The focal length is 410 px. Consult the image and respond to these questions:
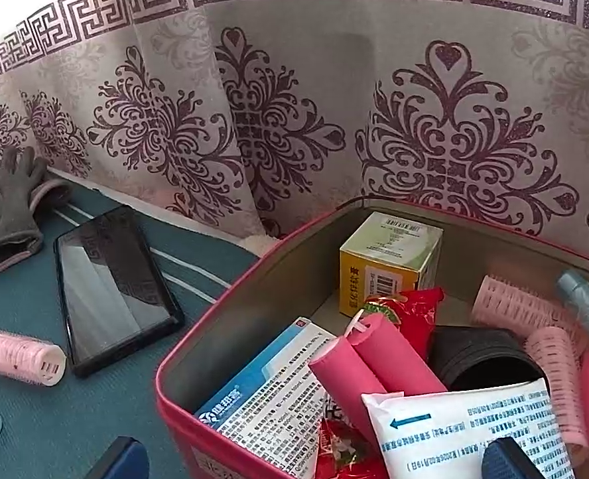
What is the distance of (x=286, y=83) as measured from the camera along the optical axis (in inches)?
9.77

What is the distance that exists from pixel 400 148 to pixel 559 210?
0.308 ft

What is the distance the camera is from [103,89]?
0.33 m

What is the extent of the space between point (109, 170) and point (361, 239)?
28.3 centimetres

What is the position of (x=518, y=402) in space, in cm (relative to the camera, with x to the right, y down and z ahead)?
(7.6, 5.2, 11.4)

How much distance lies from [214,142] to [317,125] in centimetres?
6.5

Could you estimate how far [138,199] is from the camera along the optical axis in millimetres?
374

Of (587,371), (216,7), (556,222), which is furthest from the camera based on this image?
(216,7)

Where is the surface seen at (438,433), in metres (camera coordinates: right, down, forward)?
(0.041, 0.053, 0.100)

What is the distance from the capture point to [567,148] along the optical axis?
16.7 cm

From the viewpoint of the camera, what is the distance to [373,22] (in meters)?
0.18

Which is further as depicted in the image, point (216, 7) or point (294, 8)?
point (216, 7)

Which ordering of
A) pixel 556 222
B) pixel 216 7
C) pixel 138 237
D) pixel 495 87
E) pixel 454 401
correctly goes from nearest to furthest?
pixel 454 401
pixel 495 87
pixel 556 222
pixel 216 7
pixel 138 237

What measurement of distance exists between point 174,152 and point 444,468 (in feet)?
0.80

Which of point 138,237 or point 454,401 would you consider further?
point 138,237

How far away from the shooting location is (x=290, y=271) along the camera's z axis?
0.662ft

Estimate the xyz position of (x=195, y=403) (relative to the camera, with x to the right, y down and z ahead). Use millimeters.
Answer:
(-41, 65, 151)

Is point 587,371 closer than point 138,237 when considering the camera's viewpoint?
Yes

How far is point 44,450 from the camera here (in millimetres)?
169

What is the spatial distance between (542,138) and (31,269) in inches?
14.80

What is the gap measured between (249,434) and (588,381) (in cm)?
14.5

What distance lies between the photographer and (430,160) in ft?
0.68

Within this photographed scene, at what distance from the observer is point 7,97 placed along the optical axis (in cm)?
48.4
